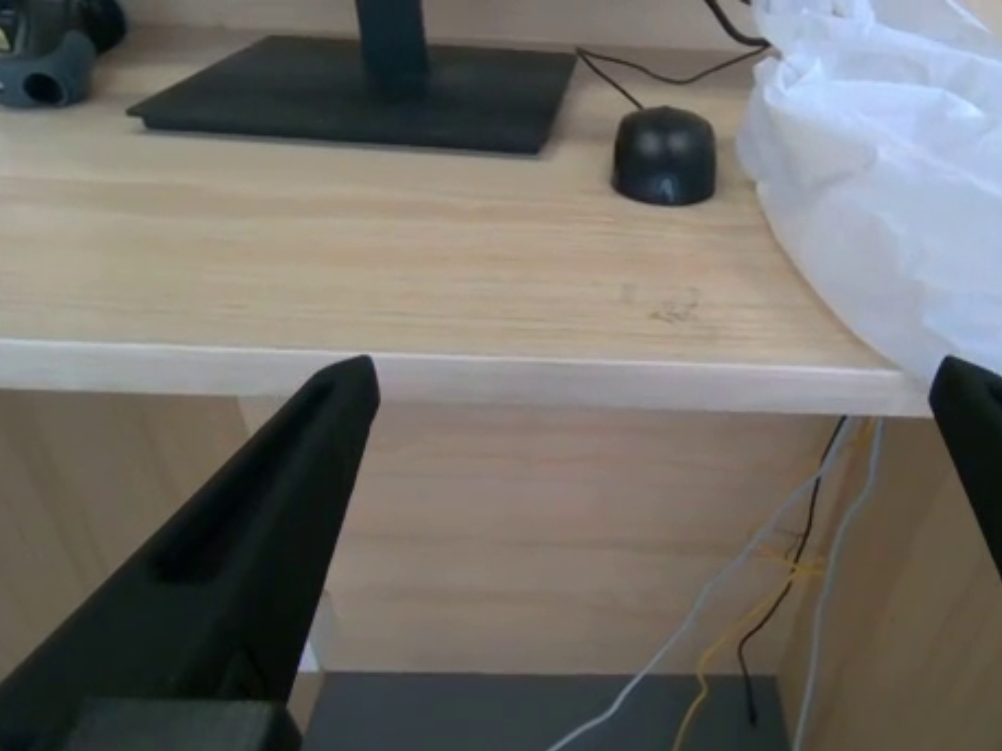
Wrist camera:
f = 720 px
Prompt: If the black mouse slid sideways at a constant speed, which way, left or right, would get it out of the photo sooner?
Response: right

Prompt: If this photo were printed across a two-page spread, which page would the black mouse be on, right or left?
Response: right

